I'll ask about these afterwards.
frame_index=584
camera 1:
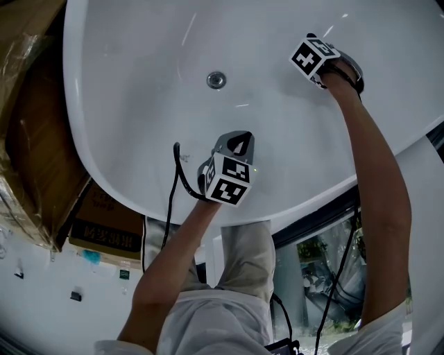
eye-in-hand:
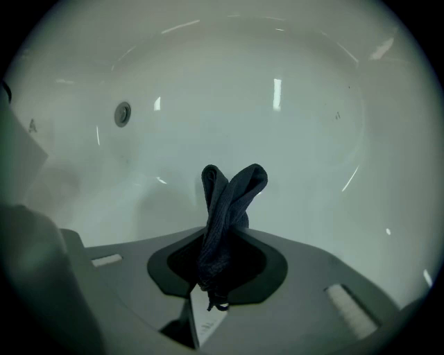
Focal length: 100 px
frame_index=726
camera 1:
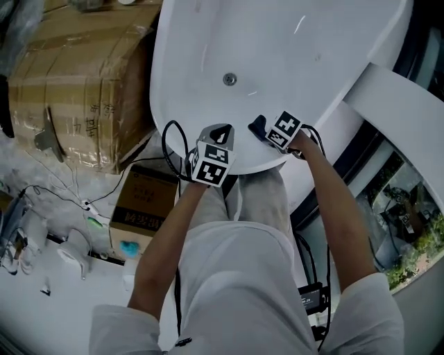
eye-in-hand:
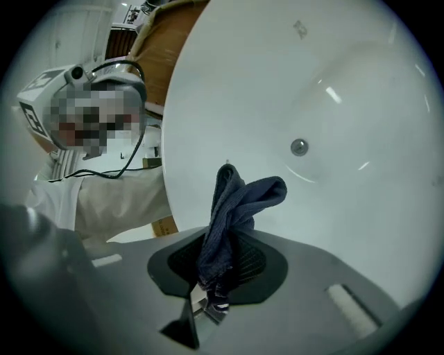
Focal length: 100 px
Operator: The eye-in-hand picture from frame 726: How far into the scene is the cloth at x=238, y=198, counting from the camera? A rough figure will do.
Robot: I'd estimate 4 inches.
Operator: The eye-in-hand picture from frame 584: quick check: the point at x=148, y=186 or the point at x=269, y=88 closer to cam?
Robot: The point at x=269, y=88, by the look of it.
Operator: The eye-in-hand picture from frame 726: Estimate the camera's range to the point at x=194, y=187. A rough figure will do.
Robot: Around 12 inches.
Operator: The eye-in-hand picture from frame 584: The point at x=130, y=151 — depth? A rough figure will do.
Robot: About 9 inches from the camera.
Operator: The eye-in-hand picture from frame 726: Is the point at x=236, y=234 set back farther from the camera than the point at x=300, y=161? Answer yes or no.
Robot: no
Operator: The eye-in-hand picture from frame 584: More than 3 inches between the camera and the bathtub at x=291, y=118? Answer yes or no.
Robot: yes
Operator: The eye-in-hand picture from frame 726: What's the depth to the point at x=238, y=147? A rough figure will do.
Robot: Its depth is about 14 inches.
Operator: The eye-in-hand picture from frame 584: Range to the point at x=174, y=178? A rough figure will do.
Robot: Estimated at 8 inches.
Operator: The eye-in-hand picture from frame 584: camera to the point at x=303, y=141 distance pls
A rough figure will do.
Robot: Roughly 6 inches from the viewpoint.
